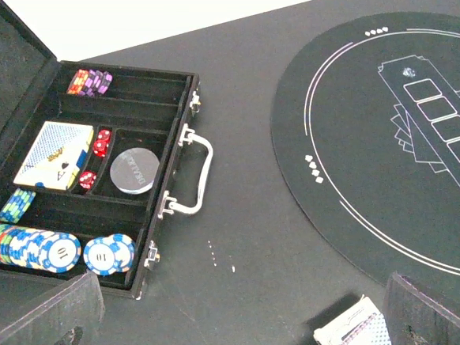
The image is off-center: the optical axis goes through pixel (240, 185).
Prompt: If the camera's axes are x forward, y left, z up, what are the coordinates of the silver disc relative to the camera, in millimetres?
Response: (378, 131, 17)

